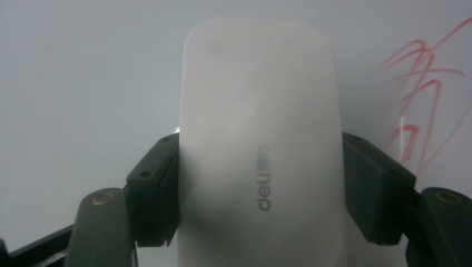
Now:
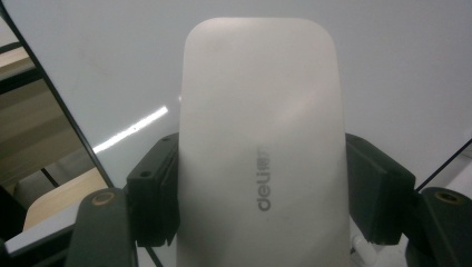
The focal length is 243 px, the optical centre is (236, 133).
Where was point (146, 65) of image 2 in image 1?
out of view
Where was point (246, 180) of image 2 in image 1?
moved
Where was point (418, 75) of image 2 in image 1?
[392, 72]
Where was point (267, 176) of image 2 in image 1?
moved
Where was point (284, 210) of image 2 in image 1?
moved
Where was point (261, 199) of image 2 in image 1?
moved
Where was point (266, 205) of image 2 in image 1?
moved
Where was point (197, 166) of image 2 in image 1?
moved
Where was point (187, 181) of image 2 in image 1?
moved
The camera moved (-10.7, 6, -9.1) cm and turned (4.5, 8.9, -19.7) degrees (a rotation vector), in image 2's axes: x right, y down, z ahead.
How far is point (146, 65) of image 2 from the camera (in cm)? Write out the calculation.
Match in image 1: out of view, so can't triangulate
Estimated depth ≈ 16.6 cm
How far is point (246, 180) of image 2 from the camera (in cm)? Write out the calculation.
Match in image 1: it moved, so can't triangulate
Estimated depth ≈ 8.6 cm
